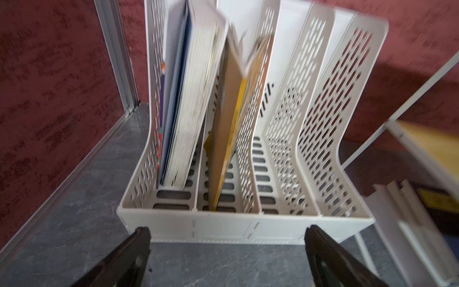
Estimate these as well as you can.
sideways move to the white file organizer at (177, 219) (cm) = 5.8 to the left
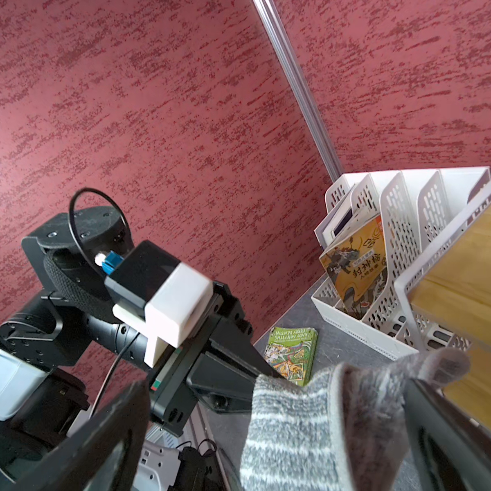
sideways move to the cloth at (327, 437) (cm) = 2.7 to the right
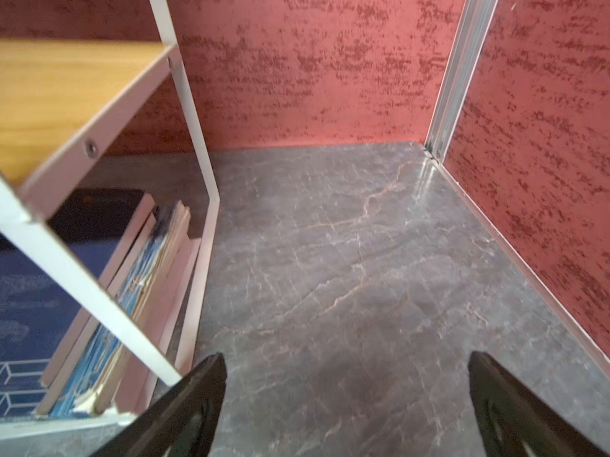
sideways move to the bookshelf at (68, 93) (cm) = 14.3 to the left
